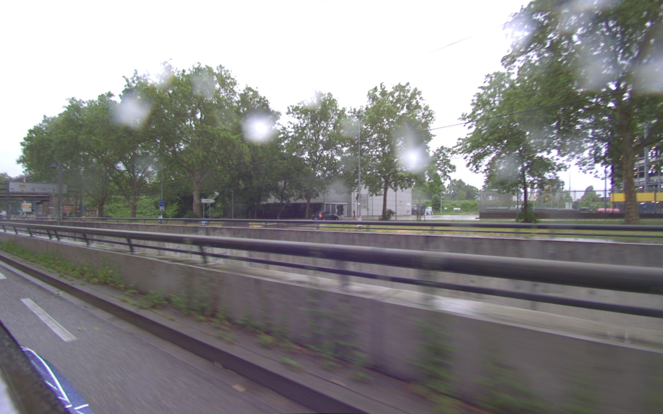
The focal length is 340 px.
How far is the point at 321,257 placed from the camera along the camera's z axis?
1336 centimetres

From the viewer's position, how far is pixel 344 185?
144 feet

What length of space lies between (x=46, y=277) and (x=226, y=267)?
32.6ft

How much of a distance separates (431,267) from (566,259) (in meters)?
3.47

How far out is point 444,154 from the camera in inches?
1580

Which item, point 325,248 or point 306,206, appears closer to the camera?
point 325,248

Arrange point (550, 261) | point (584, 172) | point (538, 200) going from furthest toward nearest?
point (538, 200), point (584, 172), point (550, 261)

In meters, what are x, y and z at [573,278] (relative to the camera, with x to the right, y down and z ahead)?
(5.95, 1.69, 8.29)

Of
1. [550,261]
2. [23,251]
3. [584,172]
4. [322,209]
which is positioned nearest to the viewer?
[550,261]

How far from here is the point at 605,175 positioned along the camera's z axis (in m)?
32.0

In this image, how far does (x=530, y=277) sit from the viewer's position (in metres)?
8.90

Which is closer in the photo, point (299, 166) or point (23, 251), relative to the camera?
point (23, 251)

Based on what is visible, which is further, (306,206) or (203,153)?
(306,206)

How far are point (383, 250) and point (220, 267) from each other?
380 inches

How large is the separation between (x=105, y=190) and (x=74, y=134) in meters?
11.0

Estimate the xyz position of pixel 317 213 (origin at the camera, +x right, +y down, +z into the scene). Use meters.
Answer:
(-1.35, 1.15, 55.59)

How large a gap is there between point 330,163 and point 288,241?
41.3 m

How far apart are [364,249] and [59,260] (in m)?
8.63

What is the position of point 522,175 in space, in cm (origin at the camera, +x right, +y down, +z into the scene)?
(1968, -292, 3446)

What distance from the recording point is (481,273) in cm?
958

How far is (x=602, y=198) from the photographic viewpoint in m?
38.7

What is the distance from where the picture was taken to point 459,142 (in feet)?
120

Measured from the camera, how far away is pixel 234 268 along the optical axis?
1682cm
